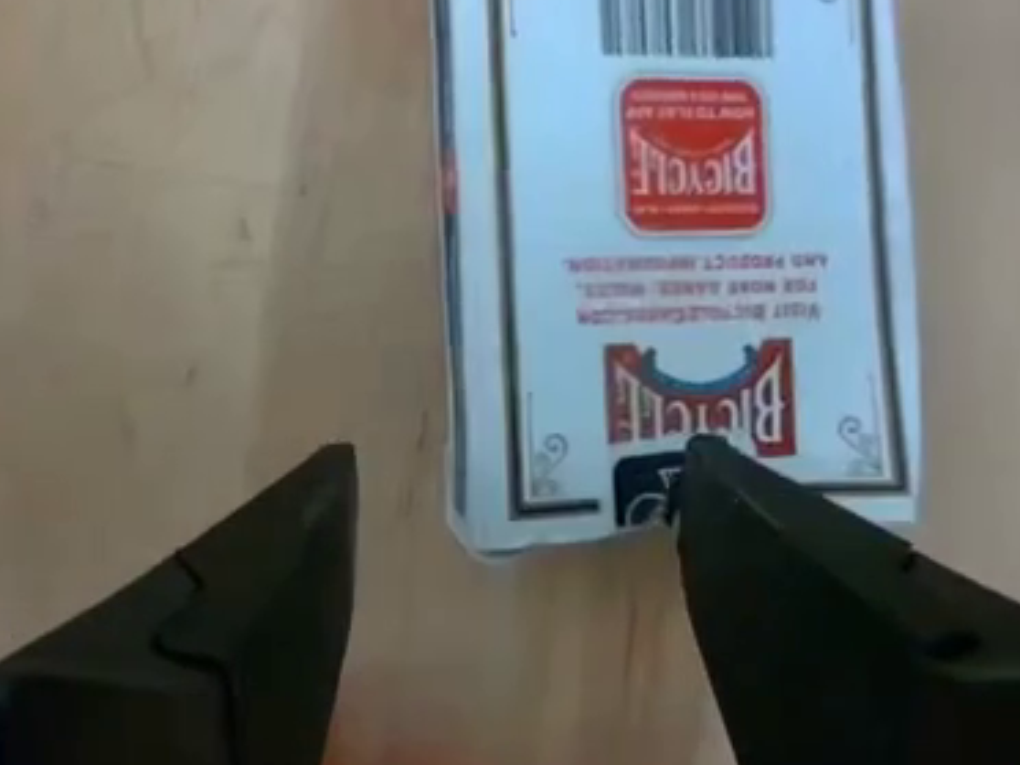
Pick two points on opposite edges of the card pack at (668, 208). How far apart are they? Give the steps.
Physical size ≈ 6.8 cm
Opposite edges: (444, 216), (909, 200)
Apparent size = √((909 − 444)² + (216 − 200)²) = 465 px
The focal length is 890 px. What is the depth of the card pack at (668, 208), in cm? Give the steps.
Distance from the camera = focal length × physical size ÷ apparent size = 890 × 6.8 ÷ 465 = 13.0 cm
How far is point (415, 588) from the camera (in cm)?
13.5
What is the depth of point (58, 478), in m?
0.13
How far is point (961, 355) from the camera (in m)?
0.15
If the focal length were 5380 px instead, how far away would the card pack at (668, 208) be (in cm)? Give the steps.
Distance from the camera = focal length × physical size ÷ apparent size = 5380 × 6.8 ÷ 465 = 78.7 cm
